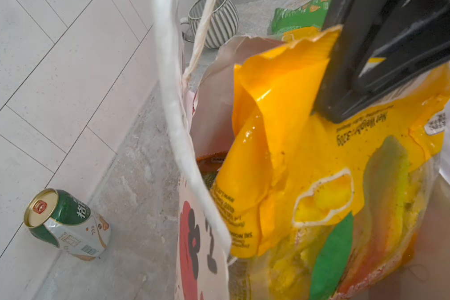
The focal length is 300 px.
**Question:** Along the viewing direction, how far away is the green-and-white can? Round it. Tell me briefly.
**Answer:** 39 cm or so.

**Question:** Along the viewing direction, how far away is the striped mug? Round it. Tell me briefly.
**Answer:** 62 cm or so.

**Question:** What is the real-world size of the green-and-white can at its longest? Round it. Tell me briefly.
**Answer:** Best guess, 12 cm.

